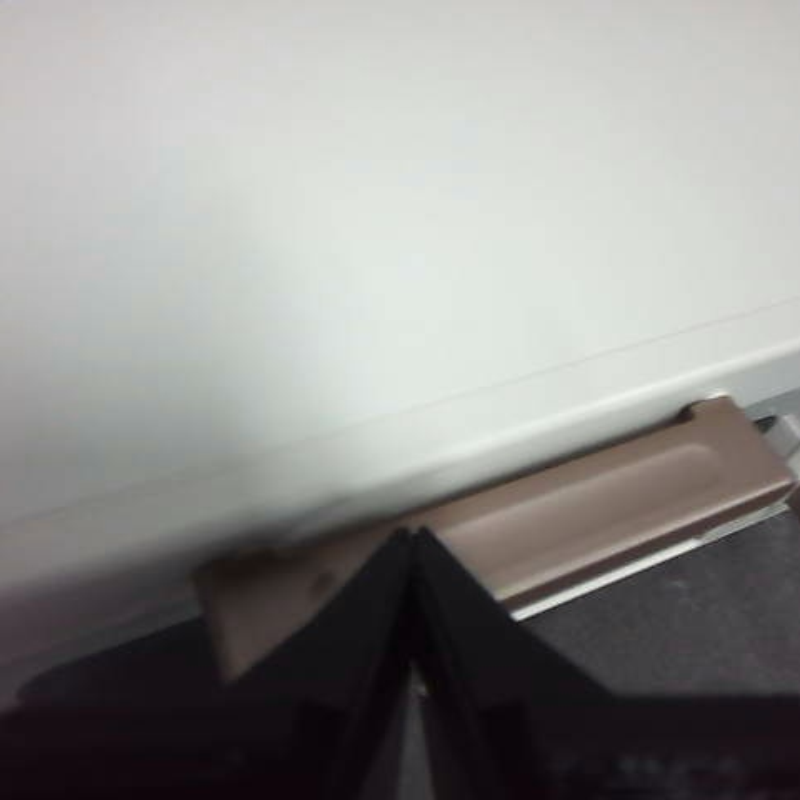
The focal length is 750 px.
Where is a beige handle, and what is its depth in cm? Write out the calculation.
Pixel: (567, 524)
Edges: (480, 492), (518, 607)
Apparent size = √((518 - 480)² + (607 - 492)²) = 121 px
Physical size ≈ 2.6 cm
Depth = focal length · physical size / apparent size = 750 · 2.6 / 121 = 16.1 cm
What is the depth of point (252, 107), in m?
0.214
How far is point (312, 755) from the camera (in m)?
0.062
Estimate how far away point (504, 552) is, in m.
0.157
